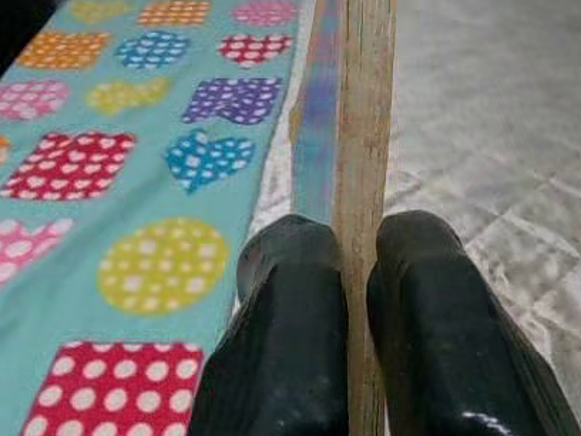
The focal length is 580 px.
Let me know the depth of the surface at (184, 184). Answer in centimetres. 69.4
Let me know the depth of the surface at (376, 398). Answer in centimetres. 8.8
Let me know the depth of the surface at (292, 80). Answer in centimetres. 89.1
